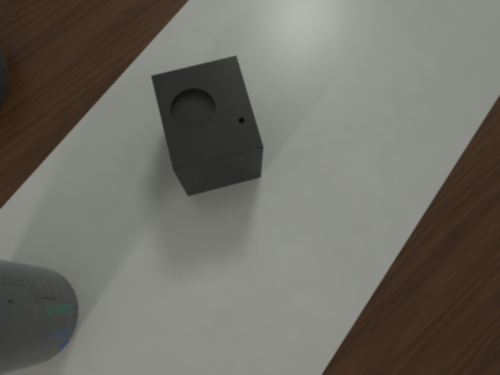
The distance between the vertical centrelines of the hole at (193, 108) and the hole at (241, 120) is 3.2 cm.
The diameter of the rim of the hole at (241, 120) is 0.4 cm.
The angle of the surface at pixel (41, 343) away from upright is 0°.
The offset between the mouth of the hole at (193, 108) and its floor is 0.5 cm.
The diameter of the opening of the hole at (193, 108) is 2.8 cm.
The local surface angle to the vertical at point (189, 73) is 90°.
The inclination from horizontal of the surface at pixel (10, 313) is 90°.
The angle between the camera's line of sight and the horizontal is 75°.
